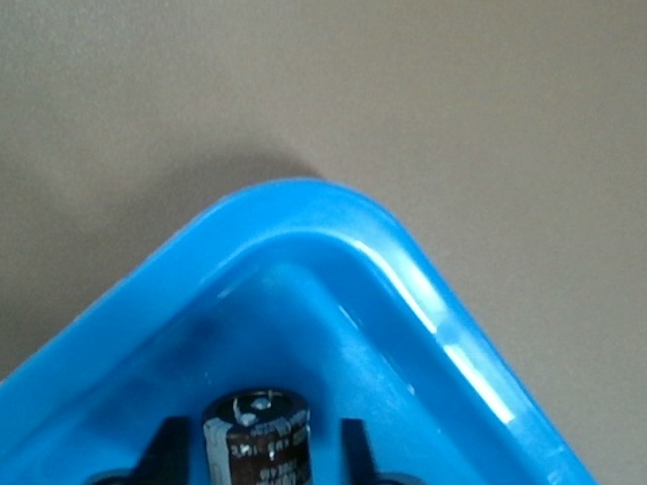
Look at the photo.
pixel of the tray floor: (289,329)
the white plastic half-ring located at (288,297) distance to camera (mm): Can't see any white plastic half-ring.
